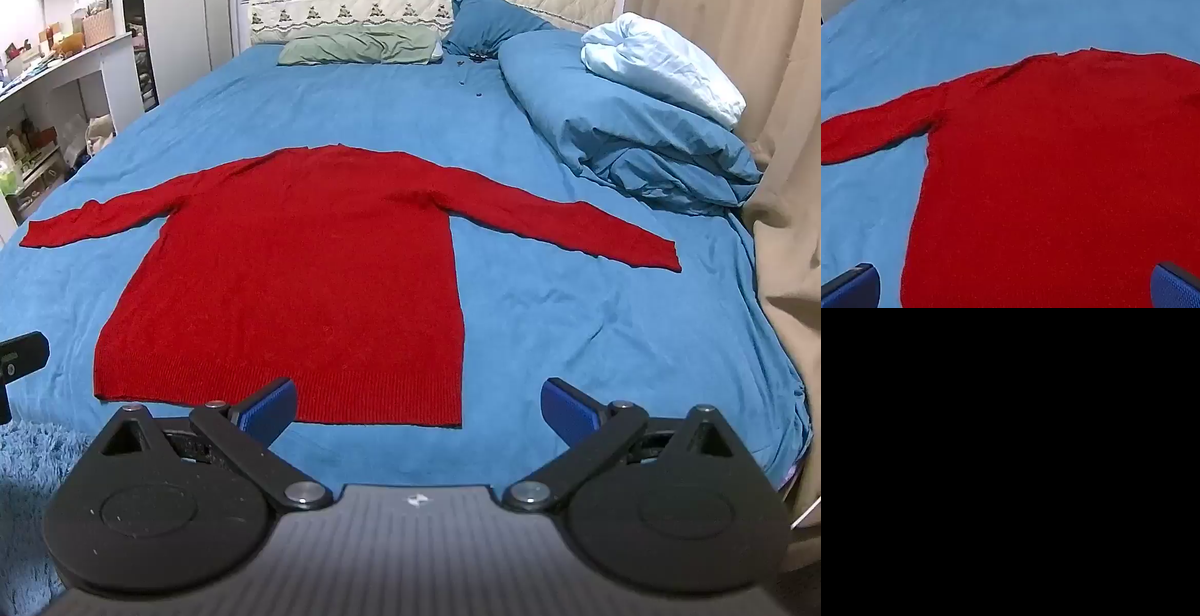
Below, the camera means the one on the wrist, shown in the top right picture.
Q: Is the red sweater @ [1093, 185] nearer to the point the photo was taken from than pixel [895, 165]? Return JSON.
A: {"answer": true}
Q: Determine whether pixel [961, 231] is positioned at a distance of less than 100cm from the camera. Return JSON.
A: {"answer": true}
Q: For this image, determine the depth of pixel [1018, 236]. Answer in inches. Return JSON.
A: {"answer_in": 17.5}
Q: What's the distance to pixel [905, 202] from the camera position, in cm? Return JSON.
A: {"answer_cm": 51.0}
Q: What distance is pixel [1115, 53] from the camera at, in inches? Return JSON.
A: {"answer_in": 29.0}
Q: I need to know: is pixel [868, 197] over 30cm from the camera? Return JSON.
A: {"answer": true}
